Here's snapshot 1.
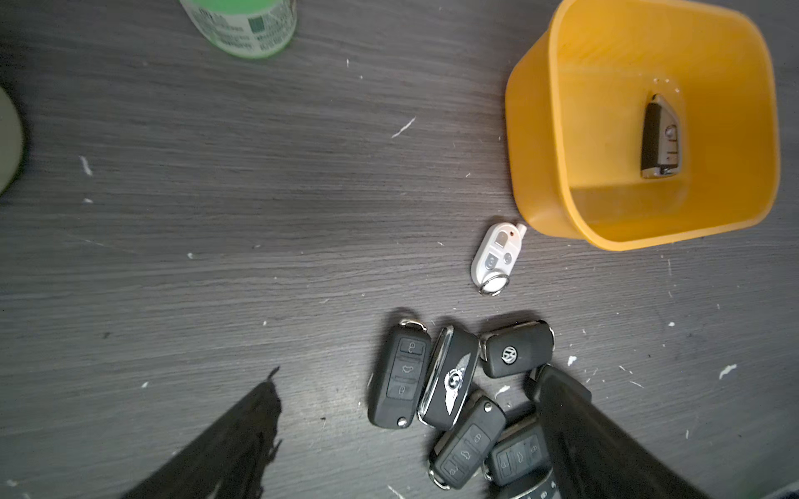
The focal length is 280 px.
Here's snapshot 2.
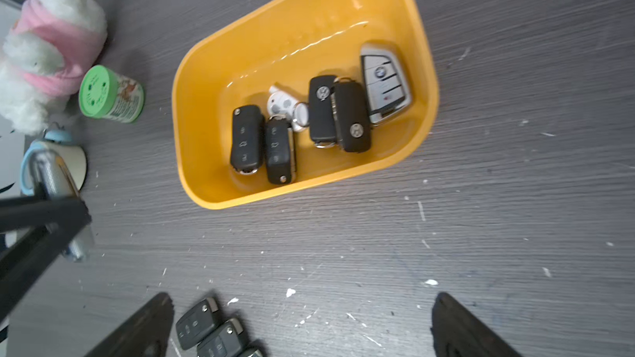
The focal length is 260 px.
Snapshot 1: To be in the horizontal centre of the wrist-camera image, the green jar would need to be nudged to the right.
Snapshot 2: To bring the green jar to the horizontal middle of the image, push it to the right.
